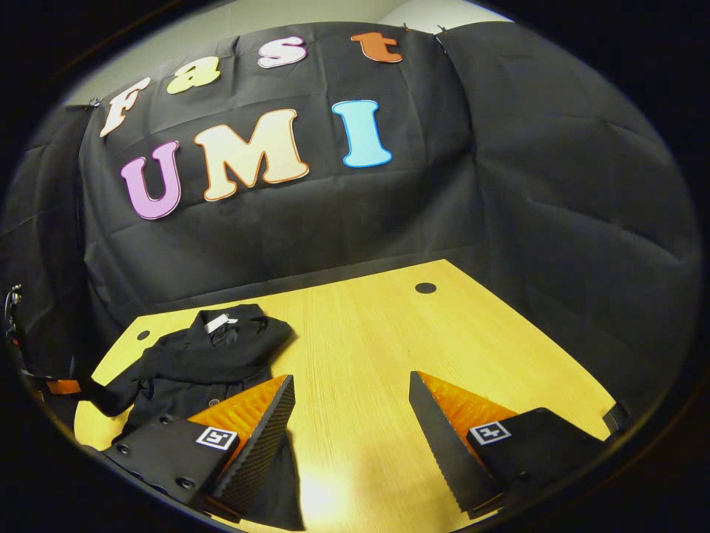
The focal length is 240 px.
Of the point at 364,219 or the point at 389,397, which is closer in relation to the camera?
the point at 389,397

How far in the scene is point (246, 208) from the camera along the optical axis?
0.714m

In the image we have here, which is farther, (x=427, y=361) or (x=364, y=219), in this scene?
(x=364, y=219)

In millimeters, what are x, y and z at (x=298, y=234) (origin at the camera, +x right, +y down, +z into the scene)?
(-183, -123, 778)

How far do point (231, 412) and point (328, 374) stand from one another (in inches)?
10.09

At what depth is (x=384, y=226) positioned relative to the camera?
81.9 cm

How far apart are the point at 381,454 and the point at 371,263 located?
2.362 feet

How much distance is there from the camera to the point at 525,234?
0.662 metres

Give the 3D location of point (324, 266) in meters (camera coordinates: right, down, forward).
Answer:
(-0.104, -0.001, 0.834)

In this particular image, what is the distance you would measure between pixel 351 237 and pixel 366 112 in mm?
505

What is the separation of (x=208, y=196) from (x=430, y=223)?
76.5 centimetres

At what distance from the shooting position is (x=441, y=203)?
80.7 centimetres

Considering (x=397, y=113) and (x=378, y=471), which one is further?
(x=397, y=113)

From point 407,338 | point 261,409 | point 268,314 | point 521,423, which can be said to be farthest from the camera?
point 268,314

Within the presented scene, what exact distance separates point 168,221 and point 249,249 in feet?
1.115

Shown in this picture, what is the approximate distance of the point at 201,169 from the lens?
63.6 centimetres

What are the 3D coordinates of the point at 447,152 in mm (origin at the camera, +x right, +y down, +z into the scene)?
(335, -472, 751)

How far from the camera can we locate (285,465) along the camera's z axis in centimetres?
16.6

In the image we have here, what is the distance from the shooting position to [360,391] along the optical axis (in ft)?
0.916

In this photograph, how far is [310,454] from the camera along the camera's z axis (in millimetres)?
188

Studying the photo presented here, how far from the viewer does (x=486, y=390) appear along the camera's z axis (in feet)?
0.788

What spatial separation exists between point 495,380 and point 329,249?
0.671m

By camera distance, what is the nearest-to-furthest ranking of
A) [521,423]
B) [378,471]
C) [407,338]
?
1. [521,423]
2. [378,471]
3. [407,338]
